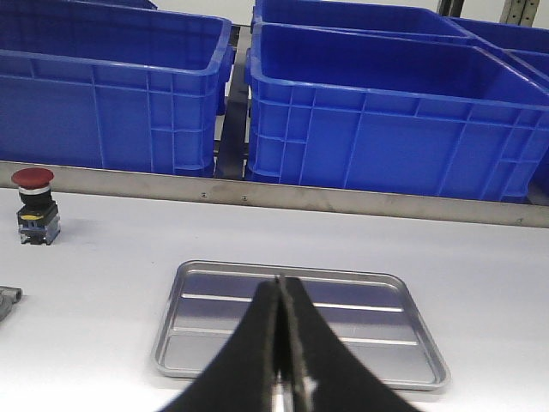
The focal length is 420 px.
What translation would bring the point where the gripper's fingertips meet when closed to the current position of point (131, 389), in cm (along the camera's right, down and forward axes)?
(-10.5, 10.9, 19.4)

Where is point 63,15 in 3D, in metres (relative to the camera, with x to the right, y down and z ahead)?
(-0.367, -0.319, 0.752)

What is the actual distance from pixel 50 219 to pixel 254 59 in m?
0.320

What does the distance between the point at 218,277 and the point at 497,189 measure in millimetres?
426

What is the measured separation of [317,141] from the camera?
1.839 feet

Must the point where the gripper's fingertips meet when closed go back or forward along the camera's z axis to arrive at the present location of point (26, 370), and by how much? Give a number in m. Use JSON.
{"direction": "forward", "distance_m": 0.200}

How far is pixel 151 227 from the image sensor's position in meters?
0.518

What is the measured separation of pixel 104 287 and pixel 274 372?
0.375 meters

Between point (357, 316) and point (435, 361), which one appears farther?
point (357, 316)

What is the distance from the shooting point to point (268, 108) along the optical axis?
1.751 feet

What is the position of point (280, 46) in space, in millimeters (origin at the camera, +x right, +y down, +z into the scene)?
(15, -278, 791)

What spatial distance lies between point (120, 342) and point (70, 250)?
155 mm

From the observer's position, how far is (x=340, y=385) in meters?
0.067

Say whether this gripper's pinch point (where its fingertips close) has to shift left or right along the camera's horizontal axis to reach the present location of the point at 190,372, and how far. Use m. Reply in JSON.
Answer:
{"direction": "left", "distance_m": 0.065}

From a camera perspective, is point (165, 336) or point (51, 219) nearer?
point (165, 336)

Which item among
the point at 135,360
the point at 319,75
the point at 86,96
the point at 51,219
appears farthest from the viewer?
the point at 319,75

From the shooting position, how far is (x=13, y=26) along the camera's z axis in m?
0.758

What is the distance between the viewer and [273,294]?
0.102m

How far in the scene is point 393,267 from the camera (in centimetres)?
49.4

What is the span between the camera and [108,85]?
0.513 meters

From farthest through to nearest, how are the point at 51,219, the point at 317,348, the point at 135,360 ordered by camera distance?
the point at 51,219
the point at 135,360
the point at 317,348

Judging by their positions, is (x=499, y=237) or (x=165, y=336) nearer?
(x=165, y=336)

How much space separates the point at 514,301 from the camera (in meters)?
0.458

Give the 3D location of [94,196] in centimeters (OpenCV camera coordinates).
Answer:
(-23.9, 0.1, 57.4)

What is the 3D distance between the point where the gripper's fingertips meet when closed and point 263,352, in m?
0.039

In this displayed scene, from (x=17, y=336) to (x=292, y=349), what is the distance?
1.140 feet

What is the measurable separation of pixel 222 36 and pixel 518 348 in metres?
0.557
